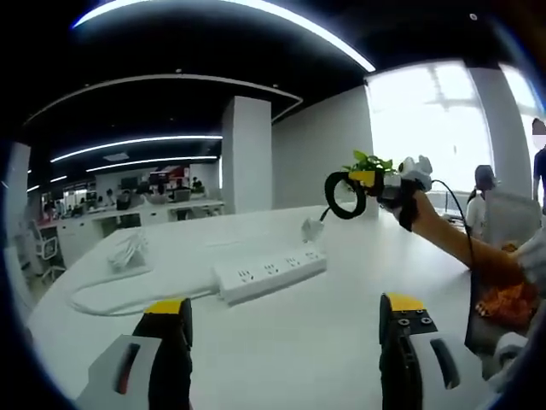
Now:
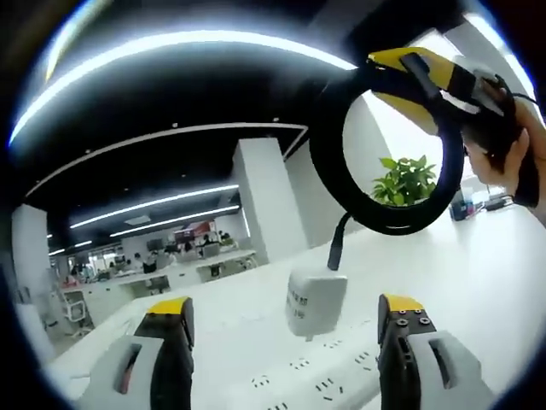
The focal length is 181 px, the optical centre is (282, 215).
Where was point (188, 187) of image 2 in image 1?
[172, 130]
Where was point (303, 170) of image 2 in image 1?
[287, 136]
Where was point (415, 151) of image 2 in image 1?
[395, 150]
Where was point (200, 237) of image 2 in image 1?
[173, 181]
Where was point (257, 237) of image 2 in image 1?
[229, 189]
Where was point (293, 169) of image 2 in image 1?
[277, 133]
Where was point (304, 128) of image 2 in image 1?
[300, 100]
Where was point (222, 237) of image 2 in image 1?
[194, 183]
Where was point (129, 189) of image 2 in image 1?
[115, 125]
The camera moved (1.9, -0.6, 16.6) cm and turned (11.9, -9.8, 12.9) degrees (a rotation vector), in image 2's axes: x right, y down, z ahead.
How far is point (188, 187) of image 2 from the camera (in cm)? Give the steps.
Match in image 1: (172, 130)
Lens distortion: too large to triangulate
Depth ≈ 401.2 cm
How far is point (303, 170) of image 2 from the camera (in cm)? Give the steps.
Match in image 1: (287, 136)
Lens distortion: small
Without the rotation = (287, 136) rotated by (-11.9, 9.8, -12.9) degrees = (304, 174)
Parallax in y = 174 − 170 = 4 px, too small to triangulate
Depth ≈ 364.6 cm
